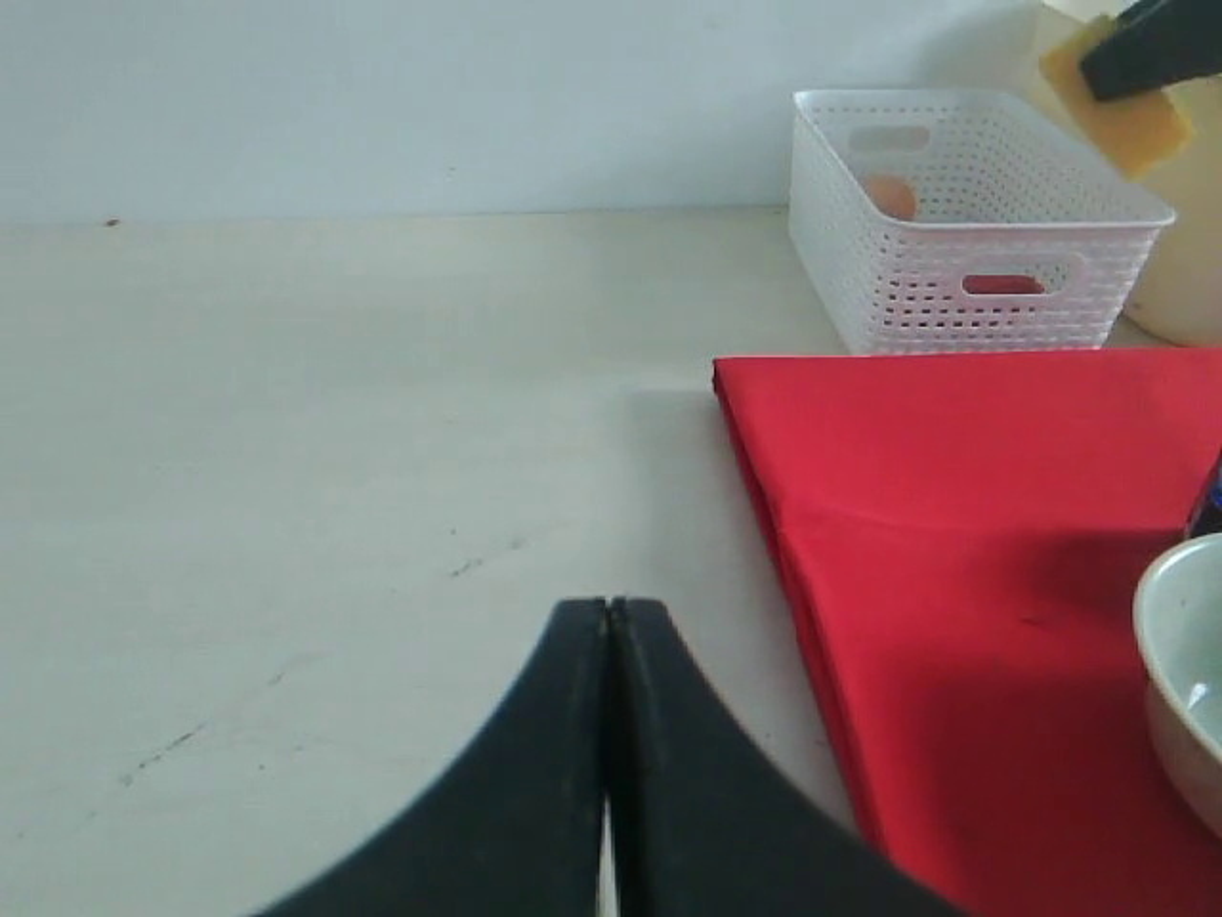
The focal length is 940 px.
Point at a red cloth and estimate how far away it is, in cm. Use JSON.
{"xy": [965, 511], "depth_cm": 39.2}
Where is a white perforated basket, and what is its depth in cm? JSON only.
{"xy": [1016, 199], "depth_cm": 60.6}
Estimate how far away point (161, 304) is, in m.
0.558
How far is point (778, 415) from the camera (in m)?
0.437
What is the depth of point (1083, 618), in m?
0.347
